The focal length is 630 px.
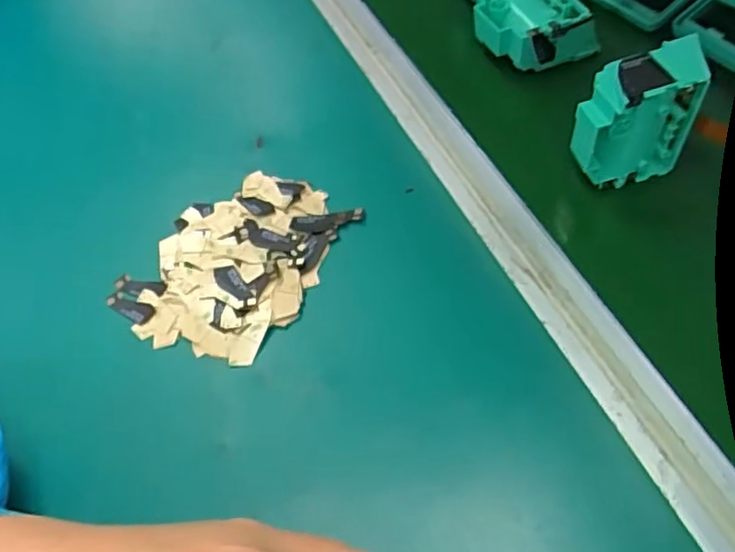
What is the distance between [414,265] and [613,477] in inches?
6.14

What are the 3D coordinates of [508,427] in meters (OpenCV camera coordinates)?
(0.072, 0.077, 0.322)

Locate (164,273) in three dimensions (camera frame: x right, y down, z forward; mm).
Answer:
(-126, -1, 393)

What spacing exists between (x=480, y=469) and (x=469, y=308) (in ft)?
0.290

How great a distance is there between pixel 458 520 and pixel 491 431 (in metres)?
0.046

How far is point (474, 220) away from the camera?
15.55 inches

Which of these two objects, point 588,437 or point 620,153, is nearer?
point 588,437

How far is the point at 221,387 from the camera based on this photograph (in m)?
0.344

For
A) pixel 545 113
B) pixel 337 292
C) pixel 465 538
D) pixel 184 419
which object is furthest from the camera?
pixel 545 113

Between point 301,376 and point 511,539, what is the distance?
0.133 m

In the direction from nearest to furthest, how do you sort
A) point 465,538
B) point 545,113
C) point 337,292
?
point 465,538
point 337,292
point 545,113

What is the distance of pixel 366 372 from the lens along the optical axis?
1.125 ft

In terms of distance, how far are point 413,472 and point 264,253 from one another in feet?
0.516

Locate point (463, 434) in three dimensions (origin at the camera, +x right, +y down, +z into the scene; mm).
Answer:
(49, 81, 324)

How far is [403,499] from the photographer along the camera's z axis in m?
0.313

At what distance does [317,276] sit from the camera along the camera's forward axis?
38.1 cm

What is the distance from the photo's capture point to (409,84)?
476 mm

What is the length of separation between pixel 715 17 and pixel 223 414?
18.30 inches

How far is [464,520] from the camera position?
0.307 meters

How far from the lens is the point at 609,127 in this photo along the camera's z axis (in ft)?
1.200

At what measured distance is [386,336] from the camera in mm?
355

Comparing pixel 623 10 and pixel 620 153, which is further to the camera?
pixel 623 10
